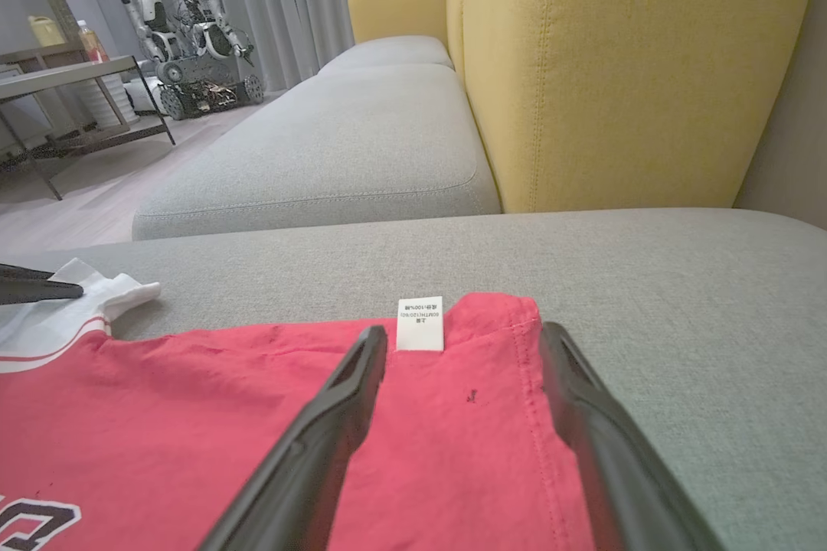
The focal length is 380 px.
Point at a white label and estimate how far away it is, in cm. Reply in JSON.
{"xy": [420, 324], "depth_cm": 21.3}
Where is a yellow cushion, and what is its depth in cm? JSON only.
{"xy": [618, 100], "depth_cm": 40.7}
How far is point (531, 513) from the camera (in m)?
0.14
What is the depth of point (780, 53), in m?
0.38
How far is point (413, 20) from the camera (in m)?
2.25
